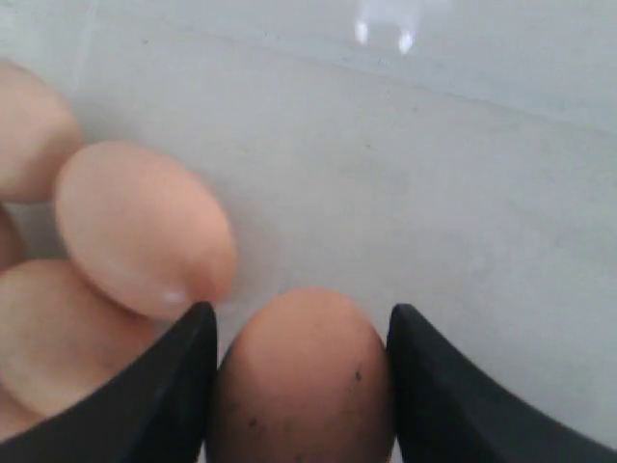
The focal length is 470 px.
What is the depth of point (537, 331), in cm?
14.7
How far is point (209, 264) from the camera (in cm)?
12.7
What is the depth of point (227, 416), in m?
0.09
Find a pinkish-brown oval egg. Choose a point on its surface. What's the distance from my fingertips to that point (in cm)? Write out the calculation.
Where the fingertips would meet: pixel (304, 338), depth ≈ 12.0 cm
Pinkish-brown oval egg: pixel (145, 229), depth ≈ 12.8 cm
Ahead = object depth − fingertip depth = 12.8 − 12.0 = 0.8 cm
Right of the fingertips ≈ -4.3 cm
Down from the fingertips ≈ -2.7 cm
Total distance = √(ahead² + right² + down²) = √(0.8² + (-4.3)² + (-2.7)²) = 5.1 cm
